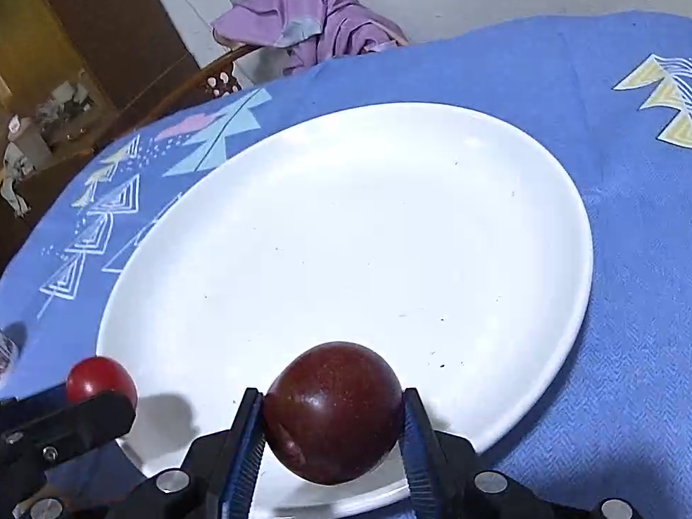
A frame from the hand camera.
Q: From this photo, how wide is the brown fruit at column 330, row 409?
A: Approx. 38 millimetres.
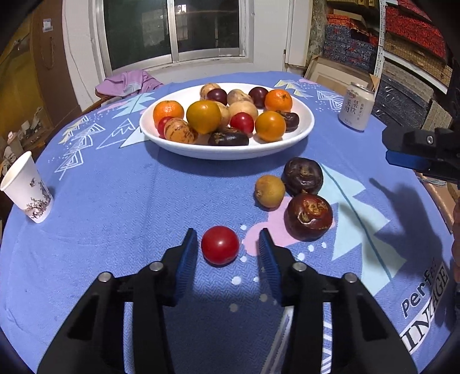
Q: From this photo, how wide is the red round fruit at column 219, row 242?
A: Approx. 25 millimetres.
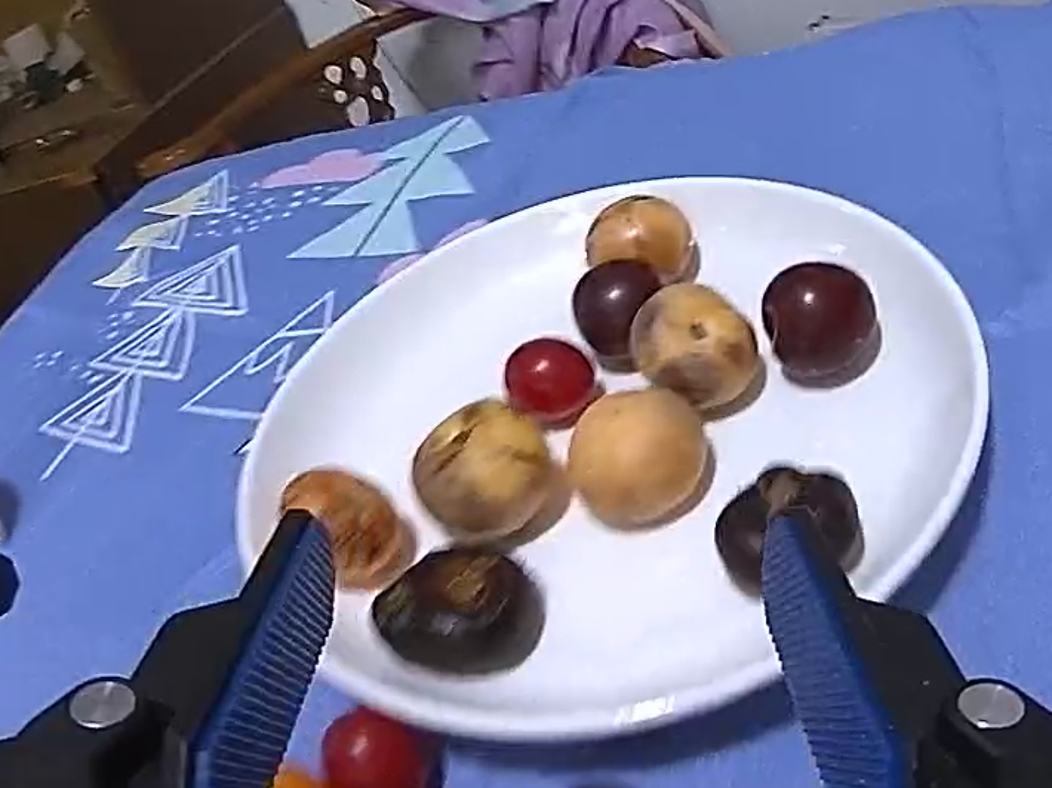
Q: From this photo, how wide is the round tan fruit at column 640, row 452?
A: Approx. 43 millimetres.
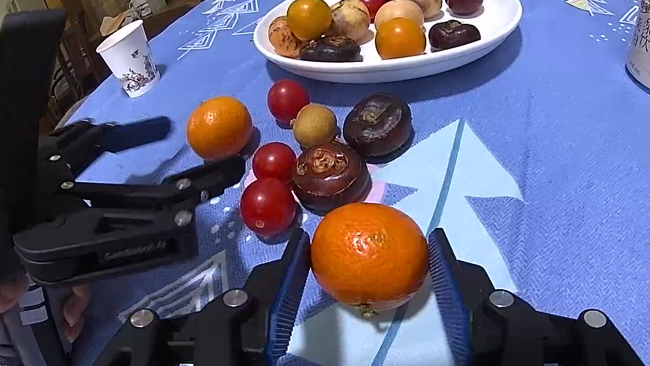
Q: From this photo, how wide is the orange at column 369, row 250?
A: Approx. 43 millimetres.
